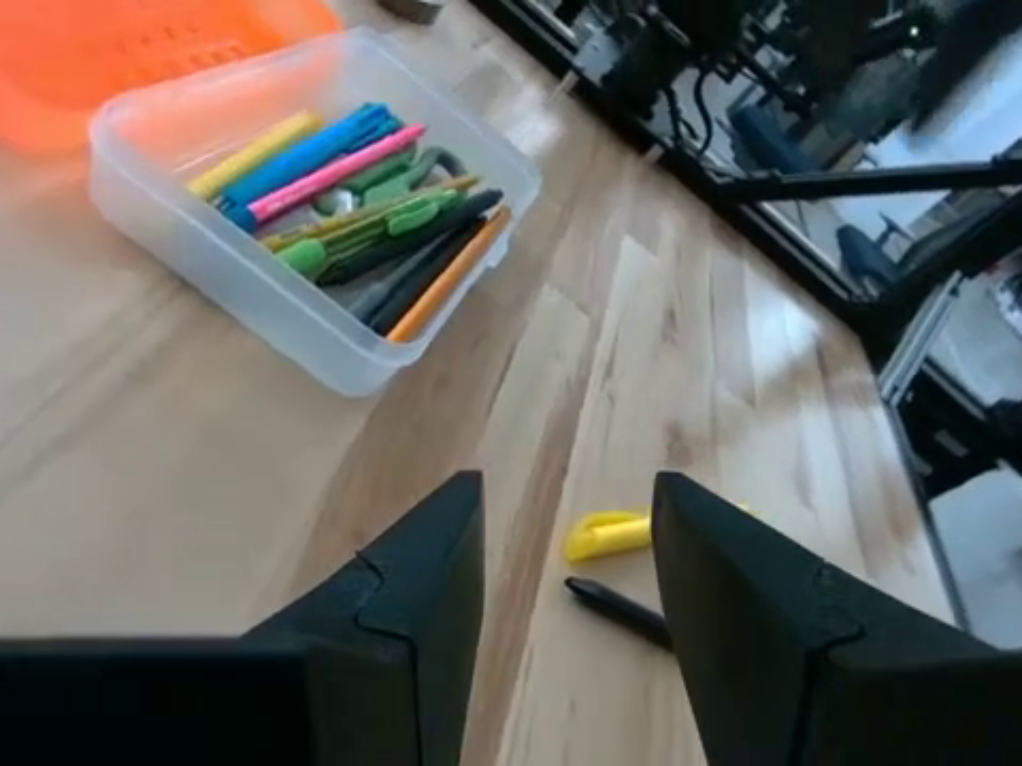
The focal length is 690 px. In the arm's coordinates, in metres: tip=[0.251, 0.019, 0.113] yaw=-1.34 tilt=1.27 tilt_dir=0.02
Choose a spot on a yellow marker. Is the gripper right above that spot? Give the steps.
Yellow marker: at (301, 126)
Spot straight below the gripper: (292, 761)
Offset right in the picture ≈ -0.076 m
Offset up in the picture ≈ 0.257 m
Picture right, in the arm's axes = (cos(yaw), sin(yaw)) = (cos(-1.34), sin(-1.34)) = (0.229, -0.973)
Picture up, in the arm's axes = (-sin(yaw), cos(yaw)) = (0.973, 0.229)
Move = offset right · picture right + offset up · picture up = -0.076 · (0.229, -0.973) + 0.257 · (0.973, 0.229) = (0.233, 0.133) m
Goal = tip + move = (0.251, 0.019) + (0.233, 0.133) = (0.484, 0.152) m
Length of the move = √(0.233² + 0.133²) = 0.268 m
Lined up (within 0.02 m)? 0.268 ≥ 0.02, so no
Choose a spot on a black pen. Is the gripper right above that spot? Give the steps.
Black pen: at (618, 607)
Spot straight below the gripper: (292, 761)
Offset right in the picture ≈ 0.112 m
Offset up in the picture ≈ 0.080 m
Picture right, in the arm's axes = (cos(yaw), sin(yaw)) = (cos(-1.34), sin(-1.34)) = (0.229, -0.973)
Picture up, in the arm's axes = (-sin(yaw), cos(yaw)) = (0.973, 0.229)
Move = offset right · picture right + offset up · picture up = 0.112 · (0.229, -0.973) + 0.080 · (0.973, 0.229) = (0.103, -0.091) m
Goal = tip + move = (0.251, 0.019) + (0.103, -0.091) = (0.354, -0.072) m
Length of the move = √(0.103² + (-0.091)²) = 0.137 m
Lined up (within 0.02 m)? 0.137 ≥ 0.02, so no
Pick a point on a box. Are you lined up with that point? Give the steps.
Box: at (173, 126)
Spot straight below the gripper: (292, 761)
Offset right in the picture ≈ -0.115 m
Offset up in the picture ≈ 0.202 m
Picture right, in the arm's axes = (cos(yaw), sin(yaw)) = (cos(-1.34), sin(-1.34)) = (0.229, -0.973)
Picture up, in the arm's axes = (-sin(yaw), cos(yaw)) = (0.973, 0.229)
Move = offset right · picture right + offset up · picture up = -0.115 · (0.229, -0.973) + 0.202 · (0.973, 0.229) = (0.170, 0.158) m
Goal = tip + move = (0.251, 0.019) + (0.170, 0.158) = (0.421, 0.177) m
Length of the move = √(0.170² + 0.158²) = 0.232 m
Lined up (within 0.02 m)? 0.232 ≥ 0.02, so no
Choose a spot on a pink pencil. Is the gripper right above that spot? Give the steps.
Pink pencil: at (282, 201)
Spot straight below the gripper: (292, 761)
Offset right in the picture ≈ -0.067 m
Offset up in the picture ≈ 0.196 m
Picture right, in the arm's axes = (cos(yaw), sin(yaw)) = (cos(-1.34), sin(-1.34)) = (0.229, -0.973)
Picture up, in the arm's axes = (-sin(yaw), cos(yaw)) = (0.973, 0.229)
Move = offset right · picture right + offset up · picture up = -0.067 · (0.229, -0.973) + 0.196 · (0.973, 0.229) = (0.175, 0.110) m
Goal = tip + move = (0.251, 0.019) + (0.175, 0.110) = (0.426, 0.129) m
Length of the move = √(0.175² + 0.110²) = 0.207 m
Lined up (within 0.02 m)? 0.207 ≥ 0.02, so no
